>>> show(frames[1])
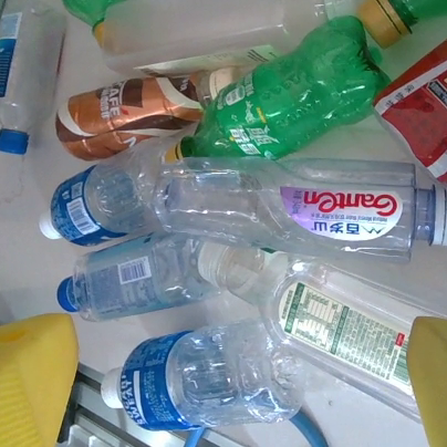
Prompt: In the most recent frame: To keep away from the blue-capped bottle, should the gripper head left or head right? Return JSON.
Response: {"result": "right"}

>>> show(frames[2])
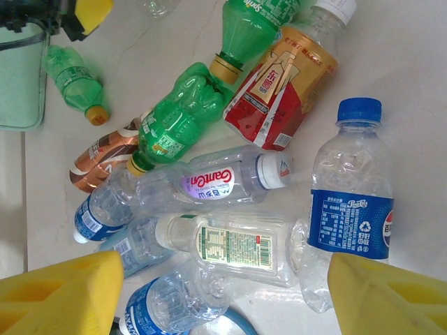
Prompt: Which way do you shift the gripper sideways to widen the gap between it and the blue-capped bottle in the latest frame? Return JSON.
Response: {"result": "left"}

